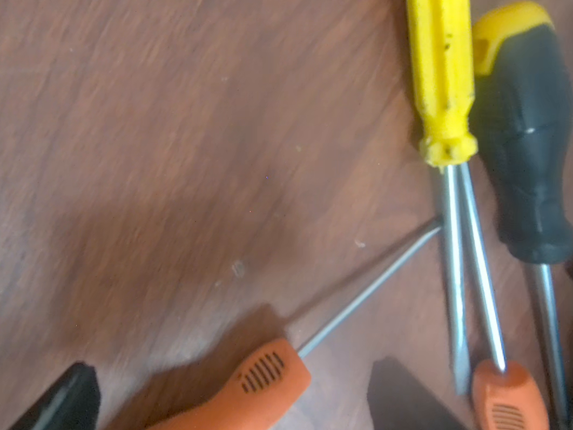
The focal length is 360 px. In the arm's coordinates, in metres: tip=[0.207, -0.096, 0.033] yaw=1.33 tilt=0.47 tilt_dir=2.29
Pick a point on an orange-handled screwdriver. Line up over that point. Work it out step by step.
Orange-handled screwdriver: pixel (233, 409)
Spot straight below the gripper: (217, 321)
Error right in the picture: about 0.002 m
Error up in the picture: about -0.019 m
Picture right, in the arm's axes = (cos(yaw), sin(yaw)) = (cos(1.33), sin(1.33)) = (0.238, 0.971)
Picture up, in the arm's axes = (-sin(yaw), cos(yaw)) = (-0.971, 0.238)
Move = error right * picture right + error up * picture up = 0.002 * (0.238, 0.971) + (-0.019) * (-0.971, 0.238) = (0.019, -0.003) m
Target = tip + move = (0.207, -0.096) + (0.019, -0.003) = (0.226, -0.099) m
Length of the move = sqrt(0.019^2 + (-0.003)^2) = 0.019 m
Lined up before moving (within 0.02 m)? 0.019 < 0.02, so yes
